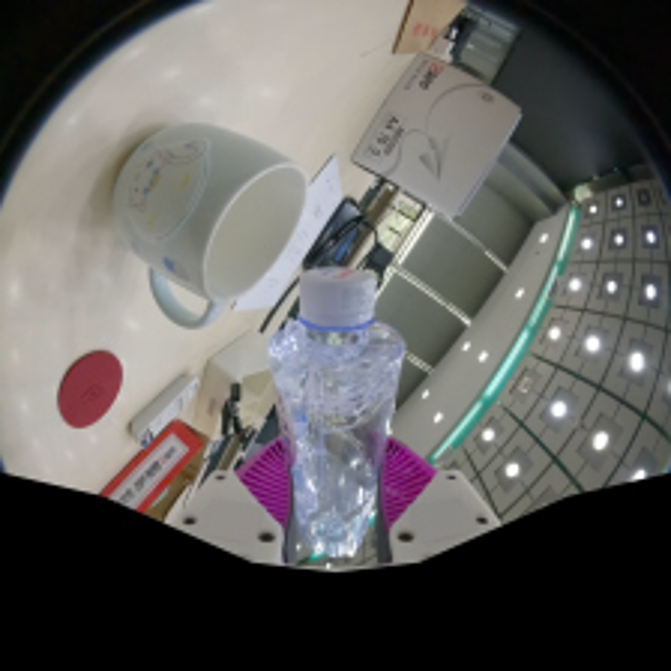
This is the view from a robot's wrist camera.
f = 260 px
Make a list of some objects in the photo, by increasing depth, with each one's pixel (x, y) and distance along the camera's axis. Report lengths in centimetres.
1. white mug: [208, 208], 7.9 cm
2. red box: [148, 474], 27.0 cm
3. white paper sheet: [325, 193], 42.0 cm
4. black cable: [232, 408], 43.1 cm
5. white cardboard box: [244, 360], 44.8 cm
6. black cable: [354, 223], 62.0 cm

